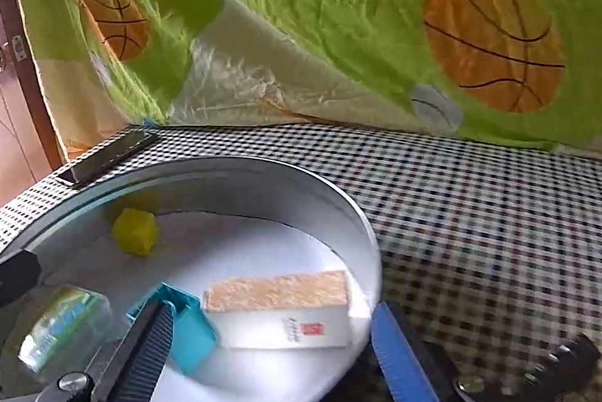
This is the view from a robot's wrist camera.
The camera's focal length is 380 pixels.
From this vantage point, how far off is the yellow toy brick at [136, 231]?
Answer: I'd estimate 29.7 cm.
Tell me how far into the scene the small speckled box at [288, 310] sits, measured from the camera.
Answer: Estimated at 18.8 cm.
